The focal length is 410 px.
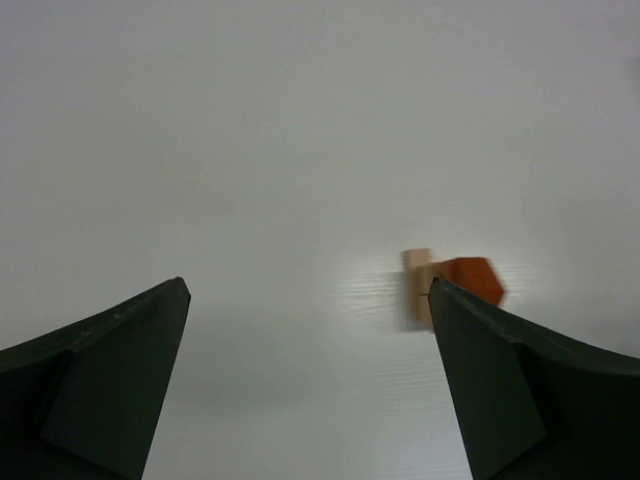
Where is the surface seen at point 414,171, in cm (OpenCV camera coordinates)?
(10.6, -7.7, 45.6)

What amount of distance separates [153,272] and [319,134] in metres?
0.235

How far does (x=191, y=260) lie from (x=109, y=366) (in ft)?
1.132

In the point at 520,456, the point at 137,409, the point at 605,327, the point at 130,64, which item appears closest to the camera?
the point at 520,456

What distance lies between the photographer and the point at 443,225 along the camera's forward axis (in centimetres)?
44.7

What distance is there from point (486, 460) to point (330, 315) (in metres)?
0.328

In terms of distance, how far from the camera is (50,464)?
78 mm

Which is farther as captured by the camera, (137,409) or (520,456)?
(137,409)

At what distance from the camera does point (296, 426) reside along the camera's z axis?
1.335 ft

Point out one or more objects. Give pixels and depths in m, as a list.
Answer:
- tower [475,273]: 0.323 m

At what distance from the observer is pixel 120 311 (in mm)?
111

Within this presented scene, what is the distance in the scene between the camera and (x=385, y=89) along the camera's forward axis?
1.548 feet

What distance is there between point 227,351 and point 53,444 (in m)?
0.350

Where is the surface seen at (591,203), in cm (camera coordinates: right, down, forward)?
(31.0, -4.2, 45.7)

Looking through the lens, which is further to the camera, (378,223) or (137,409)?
(378,223)

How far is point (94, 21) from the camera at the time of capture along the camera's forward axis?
47.5cm

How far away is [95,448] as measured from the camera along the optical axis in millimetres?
92

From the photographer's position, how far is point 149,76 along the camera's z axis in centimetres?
46.5
